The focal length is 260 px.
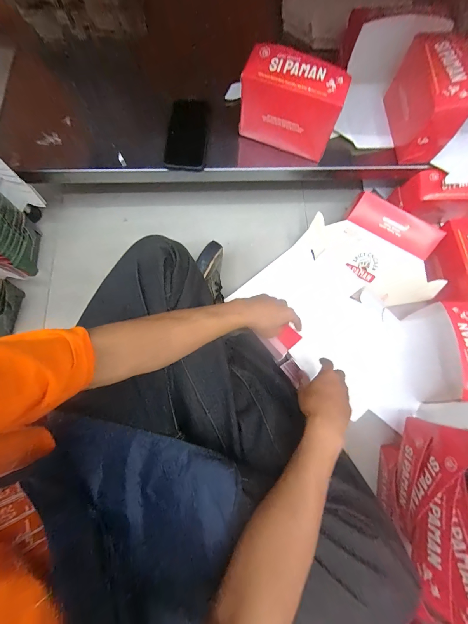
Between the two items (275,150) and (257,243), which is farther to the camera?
(257,243)

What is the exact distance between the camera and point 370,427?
51.8 centimetres

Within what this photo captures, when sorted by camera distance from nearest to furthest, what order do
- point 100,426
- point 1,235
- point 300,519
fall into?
1. point 300,519
2. point 100,426
3. point 1,235

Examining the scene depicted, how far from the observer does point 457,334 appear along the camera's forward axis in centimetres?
44.4

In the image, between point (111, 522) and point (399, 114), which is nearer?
point (111, 522)

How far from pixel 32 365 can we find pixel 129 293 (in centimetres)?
18.4

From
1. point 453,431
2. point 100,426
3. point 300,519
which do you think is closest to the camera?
point 300,519

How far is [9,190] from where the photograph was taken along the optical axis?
0.506 m

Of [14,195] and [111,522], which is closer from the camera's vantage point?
[111,522]

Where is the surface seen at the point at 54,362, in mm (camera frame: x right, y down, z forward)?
(-168, 47, 239)

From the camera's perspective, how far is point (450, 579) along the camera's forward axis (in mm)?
305

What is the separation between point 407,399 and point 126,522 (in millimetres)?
535

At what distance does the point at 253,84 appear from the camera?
42.7 centimetres

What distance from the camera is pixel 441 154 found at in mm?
516

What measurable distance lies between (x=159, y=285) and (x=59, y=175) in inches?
13.21

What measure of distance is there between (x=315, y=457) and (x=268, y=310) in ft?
0.716

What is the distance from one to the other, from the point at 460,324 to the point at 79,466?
619 millimetres

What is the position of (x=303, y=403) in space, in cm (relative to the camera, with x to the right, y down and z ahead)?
(10.2, 13.3, 37.6)

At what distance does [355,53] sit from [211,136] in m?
0.319

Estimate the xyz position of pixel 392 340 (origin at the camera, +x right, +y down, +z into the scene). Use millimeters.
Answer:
(345, 61, 558)

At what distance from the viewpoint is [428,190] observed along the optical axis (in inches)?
20.88

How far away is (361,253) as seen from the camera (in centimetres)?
53.8

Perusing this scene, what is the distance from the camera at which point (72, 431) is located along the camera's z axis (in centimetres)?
32.2
